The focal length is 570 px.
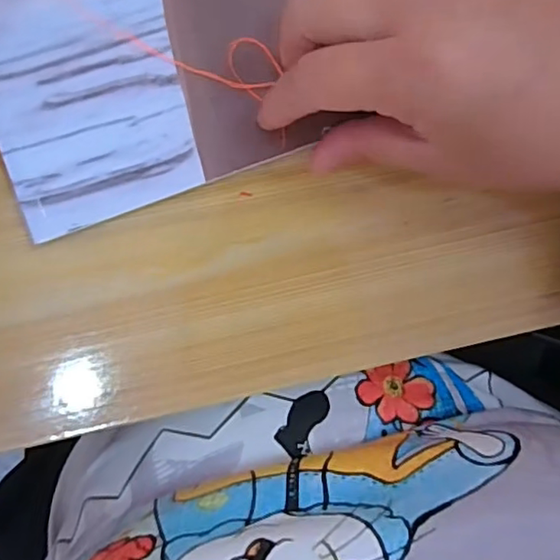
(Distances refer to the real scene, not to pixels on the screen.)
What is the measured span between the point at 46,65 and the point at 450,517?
213mm

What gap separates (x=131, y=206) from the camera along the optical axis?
221 millimetres

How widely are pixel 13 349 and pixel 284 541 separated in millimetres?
124

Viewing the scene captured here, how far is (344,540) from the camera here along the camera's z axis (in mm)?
195

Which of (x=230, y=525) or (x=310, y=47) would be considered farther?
(x=230, y=525)

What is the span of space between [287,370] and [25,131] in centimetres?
14.1

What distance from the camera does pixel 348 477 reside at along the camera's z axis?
220mm

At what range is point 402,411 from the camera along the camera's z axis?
0.851 ft

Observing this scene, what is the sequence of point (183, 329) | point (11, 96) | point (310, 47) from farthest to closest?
point (183, 329) → point (11, 96) → point (310, 47)

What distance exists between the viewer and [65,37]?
0.684 ft

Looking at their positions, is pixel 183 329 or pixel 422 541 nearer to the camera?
pixel 422 541

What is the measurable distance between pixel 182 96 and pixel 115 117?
0.03m

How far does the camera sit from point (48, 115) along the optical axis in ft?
0.69

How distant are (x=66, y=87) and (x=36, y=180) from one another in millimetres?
38

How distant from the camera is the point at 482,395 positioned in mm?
272

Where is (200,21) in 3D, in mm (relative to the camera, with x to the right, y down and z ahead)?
(-32, -104, 212)

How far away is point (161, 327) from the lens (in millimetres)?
237

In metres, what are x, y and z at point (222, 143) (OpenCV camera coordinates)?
(-0.023, -0.055, 0.219)

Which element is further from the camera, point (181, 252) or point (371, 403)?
point (371, 403)

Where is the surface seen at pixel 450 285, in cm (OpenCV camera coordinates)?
(7.2, 0.0, 24.2)

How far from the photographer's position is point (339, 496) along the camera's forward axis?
215mm

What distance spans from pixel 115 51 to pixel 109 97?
0.02m

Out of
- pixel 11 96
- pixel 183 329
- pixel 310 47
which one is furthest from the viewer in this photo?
pixel 183 329
